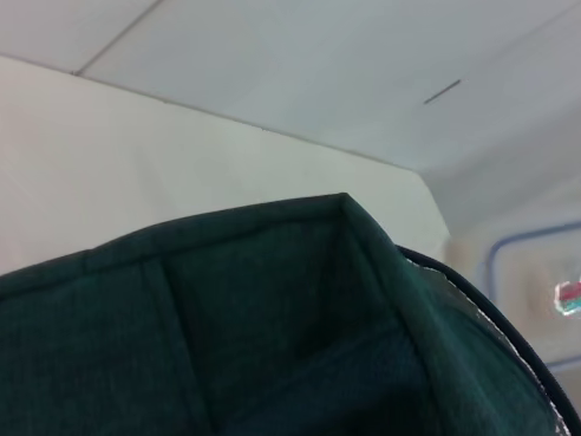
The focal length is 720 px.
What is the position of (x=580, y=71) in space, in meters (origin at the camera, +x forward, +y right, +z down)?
(0.809, 0.324, -0.164)

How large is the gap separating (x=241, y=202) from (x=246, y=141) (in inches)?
3.16

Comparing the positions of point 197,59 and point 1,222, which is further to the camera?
point 197,59

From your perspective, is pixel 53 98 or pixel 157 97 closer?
pixel 53 98

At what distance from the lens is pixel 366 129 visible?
0.759 m

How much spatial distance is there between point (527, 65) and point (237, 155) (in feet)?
1.100

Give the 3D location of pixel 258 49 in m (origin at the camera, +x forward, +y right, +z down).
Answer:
(0.534, -0.024, -0.126)

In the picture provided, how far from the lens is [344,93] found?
0.658m

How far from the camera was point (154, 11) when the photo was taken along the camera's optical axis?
1.480 ft

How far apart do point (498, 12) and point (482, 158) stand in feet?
1.340

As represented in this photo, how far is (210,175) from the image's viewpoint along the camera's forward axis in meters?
0.558

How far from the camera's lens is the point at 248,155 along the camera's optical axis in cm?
62.4

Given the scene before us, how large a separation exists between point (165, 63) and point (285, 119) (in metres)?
0.180

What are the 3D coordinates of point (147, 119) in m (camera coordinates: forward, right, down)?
(0.528, -0.105, -0.072)

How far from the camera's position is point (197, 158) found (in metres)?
0.556

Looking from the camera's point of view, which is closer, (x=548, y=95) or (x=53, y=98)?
(x=53, y=98)

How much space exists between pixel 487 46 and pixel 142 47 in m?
0.340

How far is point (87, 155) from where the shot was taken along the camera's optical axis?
456 millimetres

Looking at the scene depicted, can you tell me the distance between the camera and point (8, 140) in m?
0.410

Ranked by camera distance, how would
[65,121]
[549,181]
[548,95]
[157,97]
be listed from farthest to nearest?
[549,181] > [548,95] > [157,97] > [65,121]

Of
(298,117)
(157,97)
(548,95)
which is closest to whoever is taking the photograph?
(157,97)

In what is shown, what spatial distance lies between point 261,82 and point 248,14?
0.099 metres

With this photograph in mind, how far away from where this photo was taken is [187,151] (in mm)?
549
